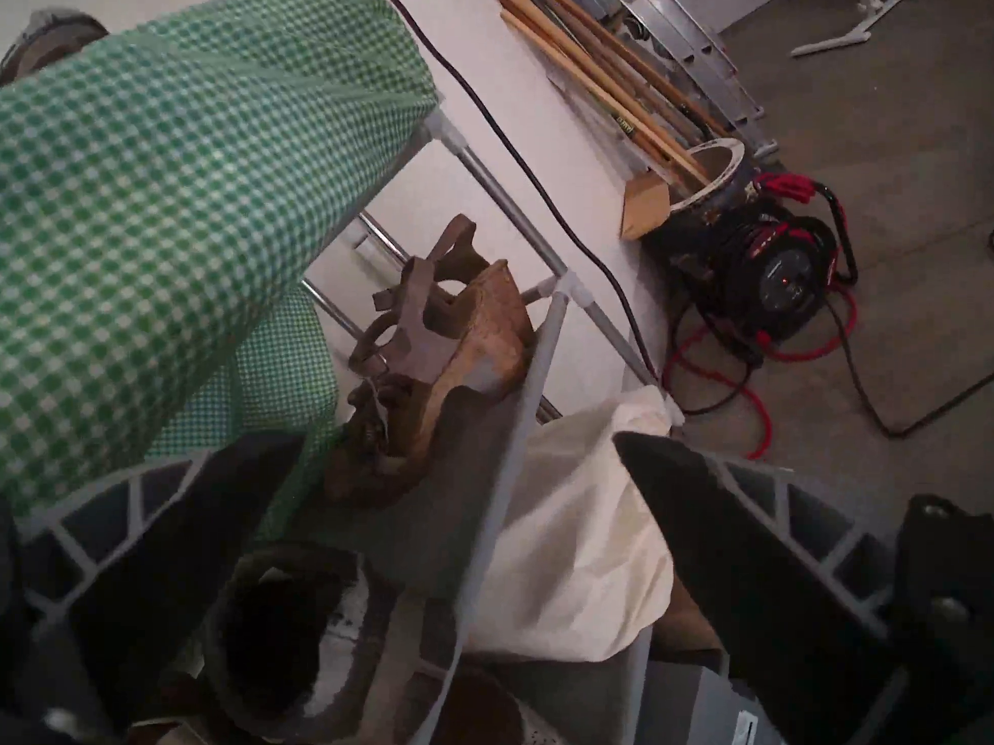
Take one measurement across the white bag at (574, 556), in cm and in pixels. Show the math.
Real size ≈ 19.5 cm
Endpoints: (564, 660), (590, 409)
Size in the image = √((590 − 564)² + (660 − 409)²) = 252 px
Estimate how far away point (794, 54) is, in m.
2.198
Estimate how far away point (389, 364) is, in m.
0.348
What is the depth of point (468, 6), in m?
1.248
